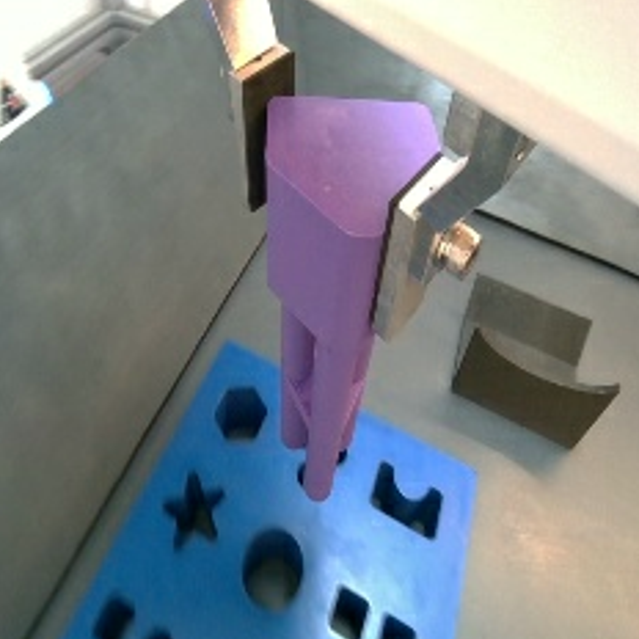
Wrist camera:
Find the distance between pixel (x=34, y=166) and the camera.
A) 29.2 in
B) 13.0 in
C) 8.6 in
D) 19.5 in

B)

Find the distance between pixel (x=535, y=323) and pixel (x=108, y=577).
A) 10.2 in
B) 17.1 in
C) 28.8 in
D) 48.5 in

B)

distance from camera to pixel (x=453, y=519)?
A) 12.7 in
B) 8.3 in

A)

